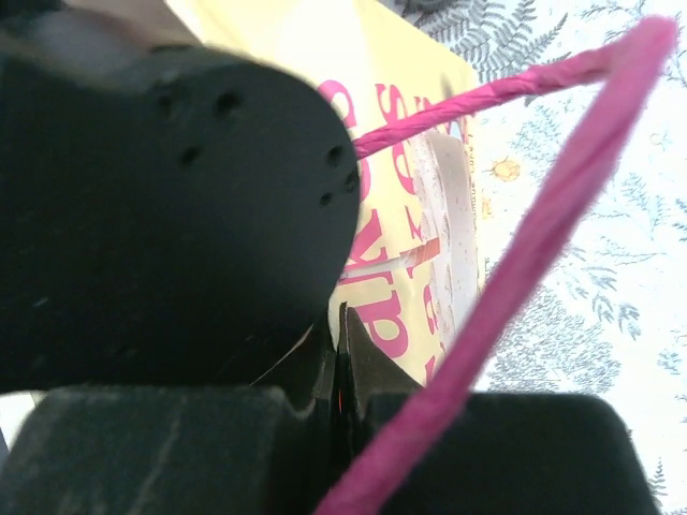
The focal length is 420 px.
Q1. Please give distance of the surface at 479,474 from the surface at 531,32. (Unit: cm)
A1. Estimated: 37.2 centimeters.

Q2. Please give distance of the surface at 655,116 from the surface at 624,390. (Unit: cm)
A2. Estimated: 21.2 centimeters.

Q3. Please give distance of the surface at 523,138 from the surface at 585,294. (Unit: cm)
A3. Estimated: 13.3 centimeters.

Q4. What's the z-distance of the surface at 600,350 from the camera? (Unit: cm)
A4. 33.6 centimeters from the camera.

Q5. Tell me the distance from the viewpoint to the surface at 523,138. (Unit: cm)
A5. Its depth is about 33.0 centimeters.

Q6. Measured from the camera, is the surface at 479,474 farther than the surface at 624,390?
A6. Nope.

